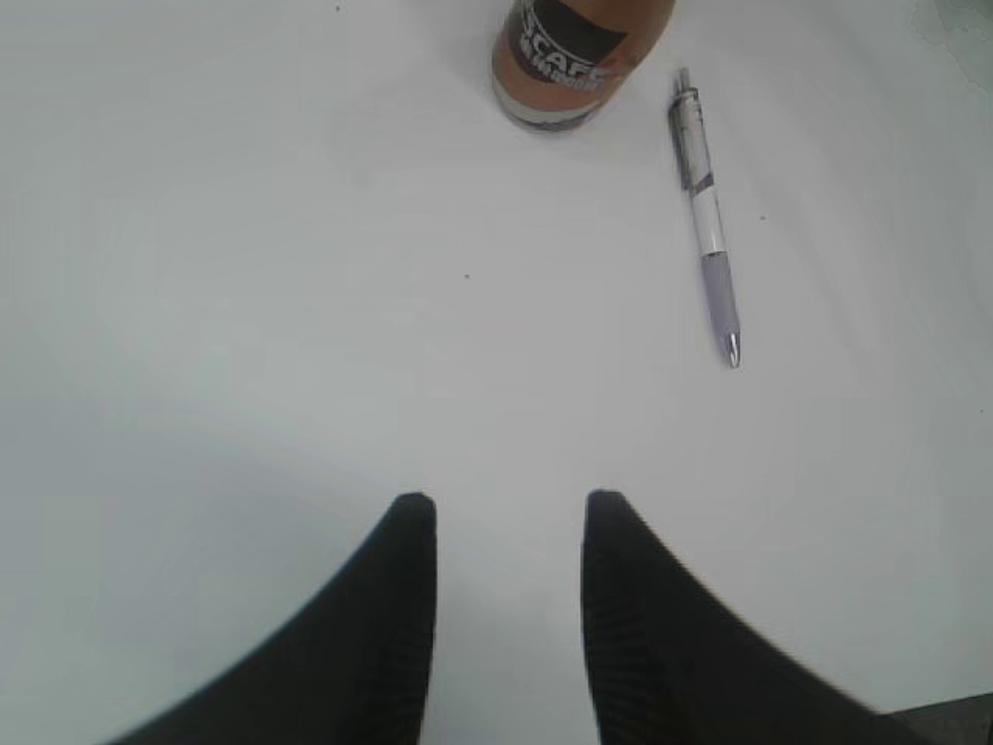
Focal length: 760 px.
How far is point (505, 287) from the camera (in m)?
0.349
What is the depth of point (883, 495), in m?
0.379
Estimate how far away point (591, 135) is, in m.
0.371
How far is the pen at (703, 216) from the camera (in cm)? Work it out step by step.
Real size ≈ 14.9 cm
Edges: (678, 74), (731, 366)
Size in the image = √((731 − 678)² + (366 − 74)²) = 297 px
Depth = focal length × real size / size in the image = 760 × 14.9 / 297 = 38.1 cm
